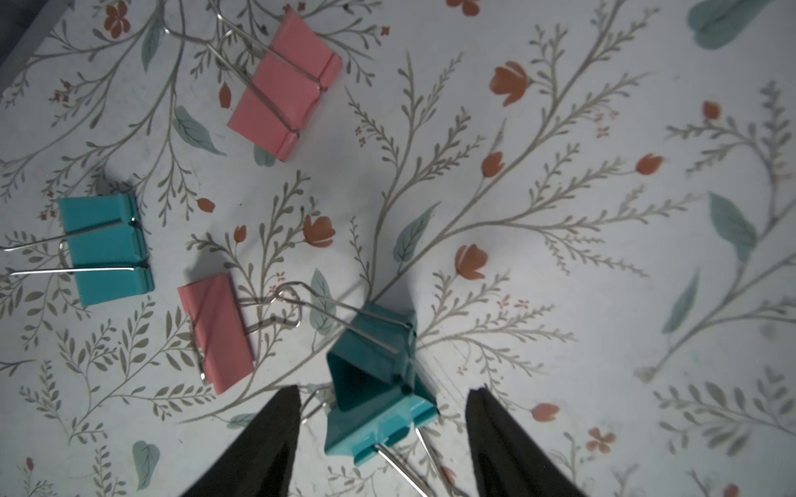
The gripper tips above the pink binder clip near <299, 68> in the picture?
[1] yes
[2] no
[2]
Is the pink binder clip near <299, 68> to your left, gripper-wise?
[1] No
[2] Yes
[2]
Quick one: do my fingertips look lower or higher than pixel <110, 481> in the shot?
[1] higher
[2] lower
[1]
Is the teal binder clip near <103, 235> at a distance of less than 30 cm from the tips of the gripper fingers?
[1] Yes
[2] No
[1]
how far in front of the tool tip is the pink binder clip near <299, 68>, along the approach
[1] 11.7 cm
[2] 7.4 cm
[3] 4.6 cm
[2]
